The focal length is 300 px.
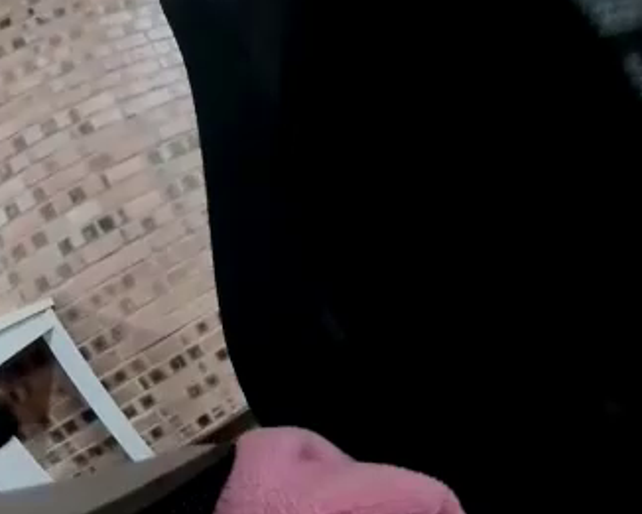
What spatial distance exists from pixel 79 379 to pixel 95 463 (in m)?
0.331

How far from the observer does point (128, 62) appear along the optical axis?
75.8 cm

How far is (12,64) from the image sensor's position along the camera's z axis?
0.540m

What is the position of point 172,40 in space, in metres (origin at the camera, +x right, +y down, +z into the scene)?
(-0.452, -0.765, 0.838)

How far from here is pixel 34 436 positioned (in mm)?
535

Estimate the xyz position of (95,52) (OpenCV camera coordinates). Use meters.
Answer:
(-0.656, -0.696, 0.694)

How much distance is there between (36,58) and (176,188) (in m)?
0.647

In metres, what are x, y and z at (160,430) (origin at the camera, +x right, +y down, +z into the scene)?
(-0.507, 0.570, 0.771)

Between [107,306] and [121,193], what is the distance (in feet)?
1.123

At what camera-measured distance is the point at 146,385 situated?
2.491ft

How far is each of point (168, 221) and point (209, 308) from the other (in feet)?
1.000

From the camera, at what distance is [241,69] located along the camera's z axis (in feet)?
0.510

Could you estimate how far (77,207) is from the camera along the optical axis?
26.45 inches

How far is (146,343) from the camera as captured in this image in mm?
769

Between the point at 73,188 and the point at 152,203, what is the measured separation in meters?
0.242

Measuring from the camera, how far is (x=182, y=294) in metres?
0.839

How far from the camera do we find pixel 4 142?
54.2 cm

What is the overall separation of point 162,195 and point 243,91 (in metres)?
0.794
